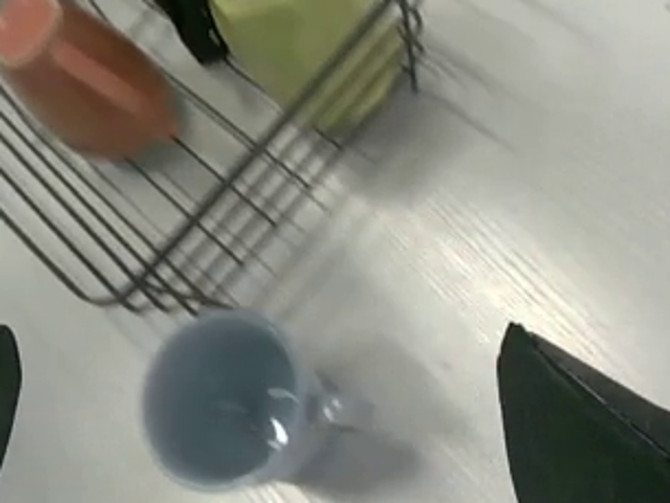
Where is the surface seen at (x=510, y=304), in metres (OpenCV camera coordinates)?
(0.094, 0.028, 0.471)

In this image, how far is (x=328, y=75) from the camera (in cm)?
43.0

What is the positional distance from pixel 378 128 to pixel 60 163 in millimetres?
242

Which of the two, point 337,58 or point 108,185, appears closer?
point 337,58

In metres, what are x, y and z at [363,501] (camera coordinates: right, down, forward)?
(0.015, 0.134, 0.465)

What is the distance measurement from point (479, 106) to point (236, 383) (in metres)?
0.216

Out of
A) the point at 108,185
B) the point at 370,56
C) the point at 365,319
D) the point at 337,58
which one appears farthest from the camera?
the point at 108,185

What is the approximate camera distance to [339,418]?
0.400 m

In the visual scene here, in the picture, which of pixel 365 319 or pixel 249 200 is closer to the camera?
pixel 365 319

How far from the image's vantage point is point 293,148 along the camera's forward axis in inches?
21.49

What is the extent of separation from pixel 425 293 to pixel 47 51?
25.3cm

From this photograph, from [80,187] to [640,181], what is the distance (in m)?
0.369

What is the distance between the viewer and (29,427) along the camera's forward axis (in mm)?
558

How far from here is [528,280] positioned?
1.547ft

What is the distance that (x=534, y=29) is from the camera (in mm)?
518

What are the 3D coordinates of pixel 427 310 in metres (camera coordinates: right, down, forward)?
(0.051, 0.033, 0.486)

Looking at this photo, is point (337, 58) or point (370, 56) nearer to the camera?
point (337, 58)

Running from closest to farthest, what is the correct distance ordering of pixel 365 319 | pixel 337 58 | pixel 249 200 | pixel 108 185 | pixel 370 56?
pixel 337 58 → pixel 370 56 → pixel 365 319 → pixel 249 200 → pixel 108 185

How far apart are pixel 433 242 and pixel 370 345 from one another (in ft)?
0.227

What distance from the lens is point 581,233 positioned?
46.9 centimetres

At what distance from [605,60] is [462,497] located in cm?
25.4

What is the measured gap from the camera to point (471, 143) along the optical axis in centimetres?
50.9

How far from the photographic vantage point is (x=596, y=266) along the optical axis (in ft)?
1.513
